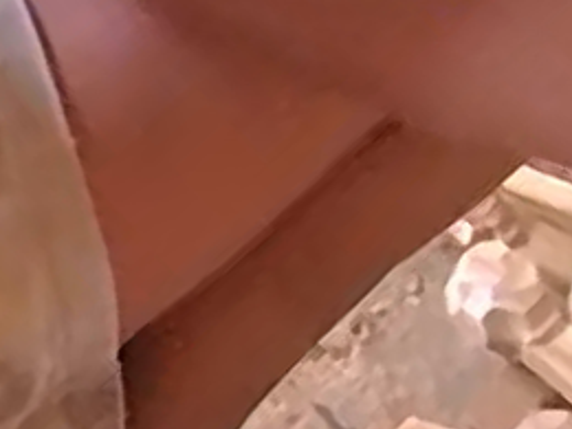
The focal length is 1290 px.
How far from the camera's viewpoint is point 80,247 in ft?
1.306

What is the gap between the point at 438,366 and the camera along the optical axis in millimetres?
778

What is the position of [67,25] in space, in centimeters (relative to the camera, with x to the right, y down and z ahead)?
(-6.5, -5.6, 38.6)

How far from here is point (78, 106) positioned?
0.395 m

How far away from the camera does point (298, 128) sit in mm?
357

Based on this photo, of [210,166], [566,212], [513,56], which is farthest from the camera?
[566,212]

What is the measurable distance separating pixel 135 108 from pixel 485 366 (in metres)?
0.432

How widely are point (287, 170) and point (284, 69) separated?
4.2 centimetres

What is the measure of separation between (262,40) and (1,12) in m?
0.097

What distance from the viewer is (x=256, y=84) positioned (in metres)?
0.352

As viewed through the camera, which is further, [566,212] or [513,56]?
[566,212]

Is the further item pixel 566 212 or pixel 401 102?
pixel 566 212

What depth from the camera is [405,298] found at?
81.7cm

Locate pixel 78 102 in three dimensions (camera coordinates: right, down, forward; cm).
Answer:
(-6.2, -3.4, 39.3)

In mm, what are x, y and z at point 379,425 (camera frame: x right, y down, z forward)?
(55, 123, 754)

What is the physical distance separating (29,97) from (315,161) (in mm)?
89

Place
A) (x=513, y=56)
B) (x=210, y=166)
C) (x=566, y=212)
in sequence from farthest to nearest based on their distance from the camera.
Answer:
(x=566, y=212) > (x=210, y=166) > (x=513, y=56)

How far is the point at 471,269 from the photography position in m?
0.702

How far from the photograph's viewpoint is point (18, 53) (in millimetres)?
387

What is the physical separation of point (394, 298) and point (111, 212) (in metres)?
0.428

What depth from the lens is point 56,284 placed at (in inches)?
15.82

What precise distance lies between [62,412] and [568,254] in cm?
39.0

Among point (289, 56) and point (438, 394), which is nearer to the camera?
point (289, 56)
